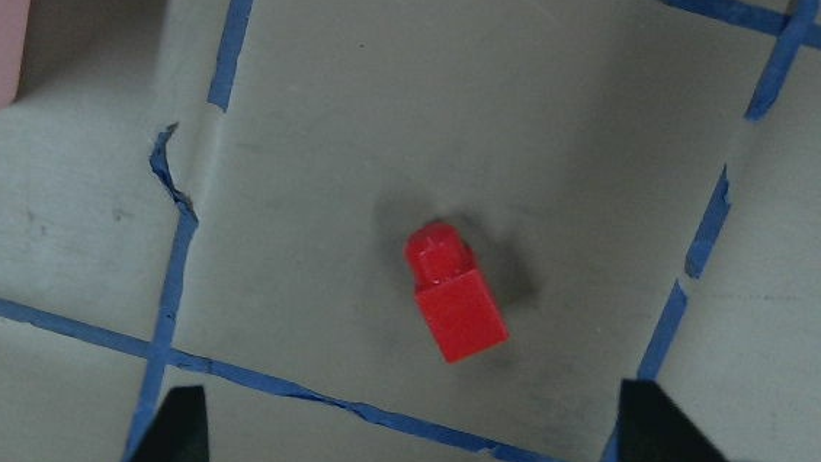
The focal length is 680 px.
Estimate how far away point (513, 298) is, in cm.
33.0
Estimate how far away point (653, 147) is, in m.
0.310
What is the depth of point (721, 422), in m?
0.339
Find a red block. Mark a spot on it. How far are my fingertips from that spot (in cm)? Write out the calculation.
Where the fingertips would meet: pixel (408, 398), depth ≈ 16.0 cm
Red block: pixel (458, 304), depth ≈ 30.0 cm
Forward = object depth - fingertip depth = 30.0 - 16.0 = 14.0 cm
Right of the fingertips ≈ 3.2 cm
Down from the fingertips ≈ 0.8 cm
Total distance = √(forward² + right² + down²) = √(14.0² + 3.2² + 0.8²) = 14.4 cm
